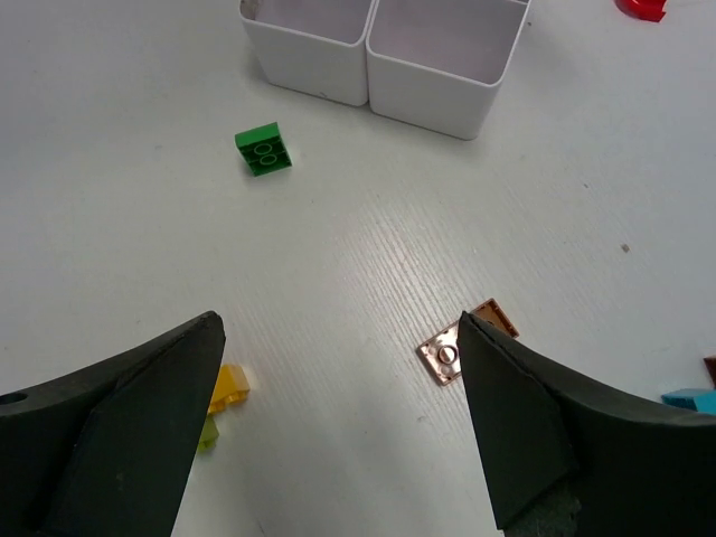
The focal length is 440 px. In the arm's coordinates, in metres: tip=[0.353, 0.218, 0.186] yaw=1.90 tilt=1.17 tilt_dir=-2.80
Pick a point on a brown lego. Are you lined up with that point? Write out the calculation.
Brown lego: pixel (439, 352)
Where the gripper would land if it went straight down: (354, 364)
Error right in the picture ≈ 0.059 m
Error up in the picture ≈ 0.007 m
Picture right, in the arm's axes = (cos(yaw), sin(yaw)) = (cos(1.90), sin(1.90)) = (-0.323, 0.946)
Picture up, in the arm's axes = (-sin(yaw), cos(yaw)) = (-0.946, -0.323)
Move = error right * picture right + error up * picture up = 0.059 * (-0.323, 0.946) + 0.007 * (-0.946, -0.323) = (-0.026, 0.054) m
Target = tip + move = (0.353, 0.218) + (-0.026, 0.054) = (0.327, 0.272) m
Length of the move = sqrt((-0.026)^2 + 0.054^2) = 0.060 m
Lined up (within 0.02 m)? 0.060 >= 0.02, so no
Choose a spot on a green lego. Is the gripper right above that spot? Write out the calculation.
Green lego: pixel (262, 148)
Where the gripper would land if it went straight down: (354, 364)
Error right in the picture ≈ -0.069 m
Error up in the picture ≈ 0.153 m
Picture right, in the arm's axes = (cos(yaw), sin(yaw)) = (cos(1.90), sin(1.90)) = (-0.323, 0.946)
Picture up, in the arm's axes = (-sin(yaw), cos(yaw)) = (-0.946, -0.323)
Move = error right * picture right + error up * picture up = -0.069 * (-0.323, 0.946) + 0.153 * (-0.946, -0.323) = (-0.122, -0.115) m
Target = tip + move = (0.353, 0.218) + (-0.122, -0.115) = (0.231, 0.103) m
Length of the move = sqrt((-0.122)^2 + (-0.115)^2) = 0.168 m
Lined up (within 0.02 m)? 0.168 >= 0.02, so no
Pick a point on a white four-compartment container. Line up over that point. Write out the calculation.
White four-compartment container: pixel (439, 53)
Where the gripper would land if it went straight down: (354, 364)
Error right in the picture ≈ 0.063 m
Error up in the picture ≈ 0.227 m
Picture right, in the arm's axes = (cos(yaw), sin(yaw)) = (cos(1.90), sin(1.90)) = (-0.323, 0.946)
Picture up, in the arm's axes = (-sin(yaw), cos(yaw)) = (-0.946, -0.323)
Move = error right * picture right + error up * picture up = 0.063 * (-0.323, 0.946) + 0.227 * (-0.946, -0.323) = (-0.235, -0.014) m
Target = tip + move = (0.353, 0.218) + (-0.235, -0.014) = (0.118, 0.204) m
Length of the move = sqrt((-0.235)^2 + (-0.014)^2) = 0.235 m
Lined up to begin with (within 0.02 m)? 0.235 >= 0.02, so no
